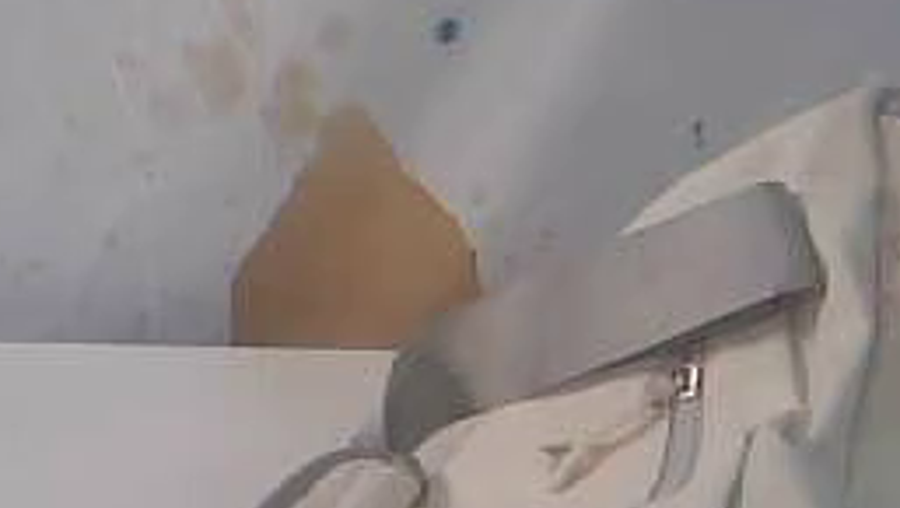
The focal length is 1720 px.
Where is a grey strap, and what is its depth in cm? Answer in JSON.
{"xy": [730, 261], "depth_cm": 54.7}
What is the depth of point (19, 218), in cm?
78.7
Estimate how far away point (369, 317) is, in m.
0.80
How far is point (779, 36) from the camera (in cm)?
75.1
